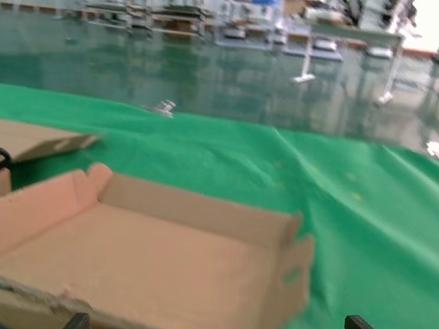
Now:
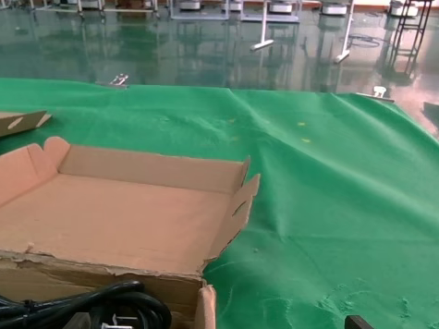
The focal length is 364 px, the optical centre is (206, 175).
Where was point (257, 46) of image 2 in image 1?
[297, 80]
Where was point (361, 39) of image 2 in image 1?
[405, 83]
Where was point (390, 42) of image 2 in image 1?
[434, 88]
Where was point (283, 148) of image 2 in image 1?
[332, 203]
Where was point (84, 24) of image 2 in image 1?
[131, 40]
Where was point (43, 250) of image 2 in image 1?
[80, 297]
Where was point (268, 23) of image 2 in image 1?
[311, 58]
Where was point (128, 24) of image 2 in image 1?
[173, 45]
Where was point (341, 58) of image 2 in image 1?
[384, 102]
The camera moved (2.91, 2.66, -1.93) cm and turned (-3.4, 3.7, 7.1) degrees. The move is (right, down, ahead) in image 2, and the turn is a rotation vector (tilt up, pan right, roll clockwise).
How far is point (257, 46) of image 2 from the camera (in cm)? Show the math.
Same point in image 1: (297, 80)
Lens distortion: small
Without the rotation = (297, 80) rotated by (3.4, -3.7, -7.1) degrees = (260, 49)
Parallax in x = 260 − 257 = 3 px, too small to triangulate
Estimated depth ≈ 371.4 cm
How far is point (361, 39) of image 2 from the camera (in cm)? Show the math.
Same point in image 1: (405, 83)
Lens distortion: small
Without the rotation = (405, 83) rotated by (3.4, -3.7, -7.1) degrees = (365, 41)
Parallax in x = 365 − 361 = 4 px, too small to triangulate
Estimated depth ≈ 399.1 cm
